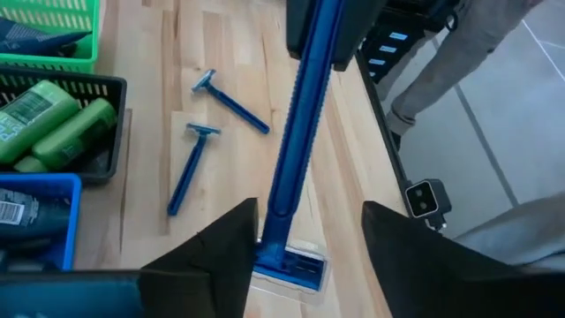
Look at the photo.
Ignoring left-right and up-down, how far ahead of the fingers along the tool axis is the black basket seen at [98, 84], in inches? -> About 8.0 inches along the axis.
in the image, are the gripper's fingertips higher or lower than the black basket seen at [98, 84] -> The gripper's fingertips are lower in the image.
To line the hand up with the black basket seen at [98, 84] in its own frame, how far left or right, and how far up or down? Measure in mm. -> The alignment correction needed for the black basket seen at [98, 84] in the gripper's own frame is 202 millimeters to the left and 31 millimeters up.
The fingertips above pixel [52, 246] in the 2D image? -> Yes.
